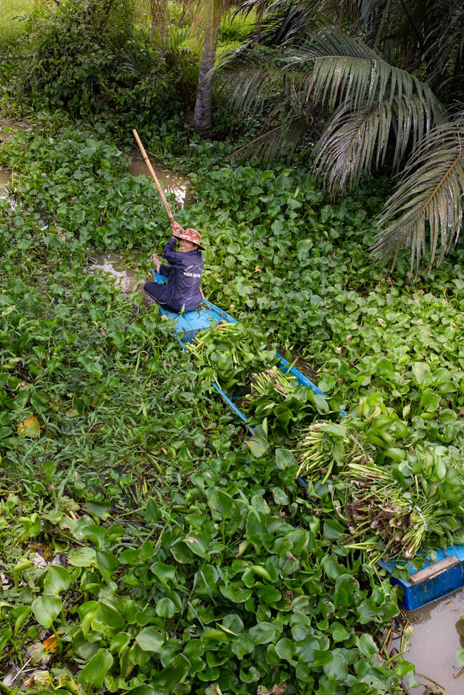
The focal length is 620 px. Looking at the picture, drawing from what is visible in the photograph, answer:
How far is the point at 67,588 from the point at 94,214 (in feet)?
10.2

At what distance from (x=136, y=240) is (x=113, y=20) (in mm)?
3349

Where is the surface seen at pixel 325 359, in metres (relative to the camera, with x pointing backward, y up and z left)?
(-3.88, -0.07, -0.59)

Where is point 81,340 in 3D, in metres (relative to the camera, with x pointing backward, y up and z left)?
(-3.73, 0.04, 0.91)

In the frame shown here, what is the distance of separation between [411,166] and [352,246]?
2.42ft

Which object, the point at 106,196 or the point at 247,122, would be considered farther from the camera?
the point at 247,122

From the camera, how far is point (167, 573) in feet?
8.10

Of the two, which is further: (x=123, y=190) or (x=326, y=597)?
(x=123, y=190)

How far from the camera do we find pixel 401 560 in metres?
2.69

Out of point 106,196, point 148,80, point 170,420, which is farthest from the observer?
point 148,80

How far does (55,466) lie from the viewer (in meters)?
2.92

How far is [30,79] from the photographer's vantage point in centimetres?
657

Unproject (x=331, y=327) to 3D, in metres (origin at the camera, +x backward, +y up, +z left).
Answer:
(-4.00, 0.13, -0.65)

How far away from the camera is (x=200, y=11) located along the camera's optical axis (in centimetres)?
469

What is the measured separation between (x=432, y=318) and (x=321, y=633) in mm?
2471

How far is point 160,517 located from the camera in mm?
2914

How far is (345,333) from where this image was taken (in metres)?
4.00

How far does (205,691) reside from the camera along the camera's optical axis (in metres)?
2.25

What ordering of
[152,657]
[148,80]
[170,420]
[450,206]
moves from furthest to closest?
[148,80] > [450,206] > [170,420] > [152,657]

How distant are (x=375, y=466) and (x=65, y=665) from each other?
156 centimetres

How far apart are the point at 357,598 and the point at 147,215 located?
11.1 feet

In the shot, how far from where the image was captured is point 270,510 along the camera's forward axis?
287 cm

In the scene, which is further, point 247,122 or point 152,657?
point 247,122
